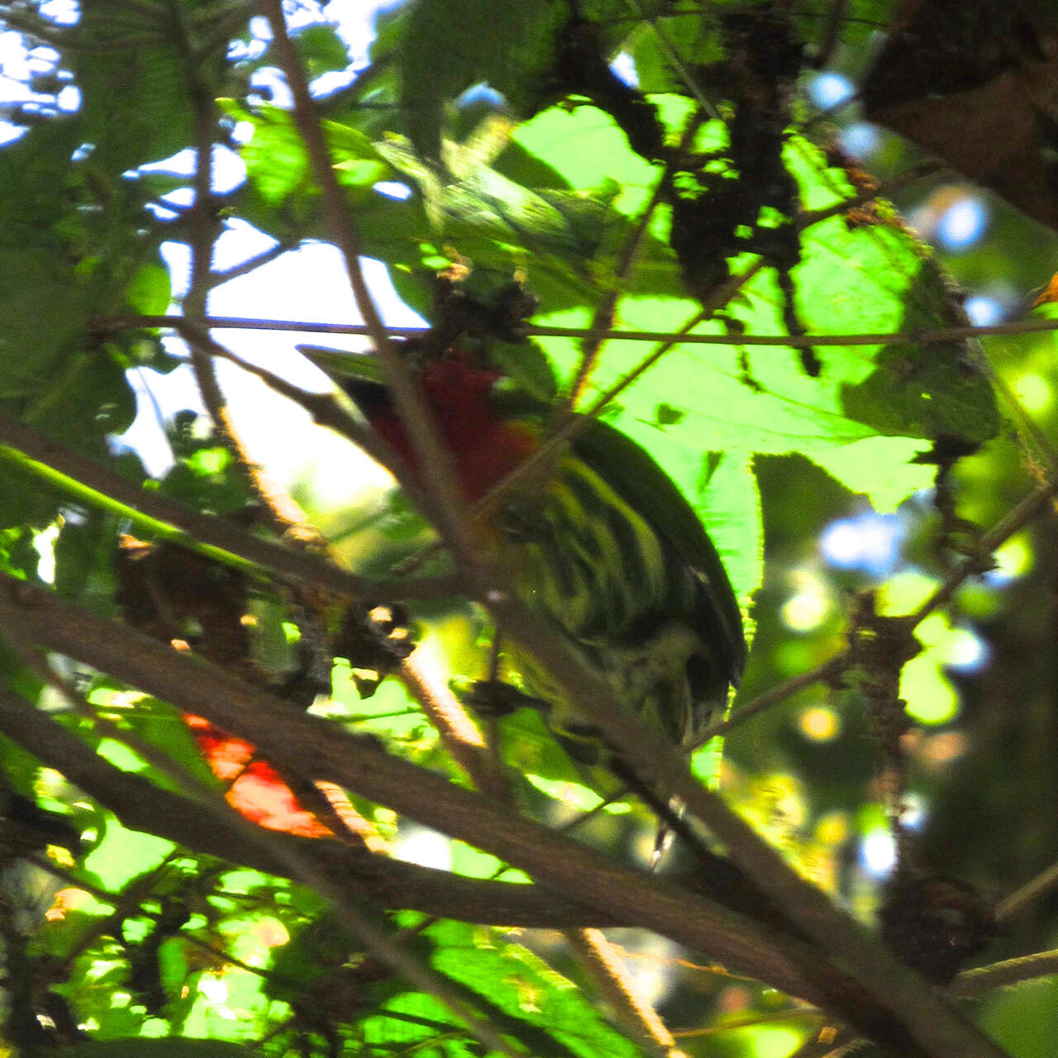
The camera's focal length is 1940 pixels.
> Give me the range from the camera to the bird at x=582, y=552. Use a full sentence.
The distance between the lens and the bird at x=582, y=552 is 0.432 m.
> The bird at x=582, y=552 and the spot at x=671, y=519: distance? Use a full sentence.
As the crow flies, the bird at x=582, y=552 to the spot at x=671, y=519 is 0.021 m.
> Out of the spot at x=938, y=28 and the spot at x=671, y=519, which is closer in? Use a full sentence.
In the comparison between the spot at x=938, y=28 and the spot at x=671, y=519, the closer to the camera is the spot at x=938, y=28.
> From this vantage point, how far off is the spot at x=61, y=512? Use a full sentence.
Looking through the camera, the spot at x=61, y=512 is about 0.397 m away.
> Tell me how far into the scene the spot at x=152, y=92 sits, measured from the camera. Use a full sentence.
The spot at x=152, y=92 has a depth from the camera of 0.374 m.
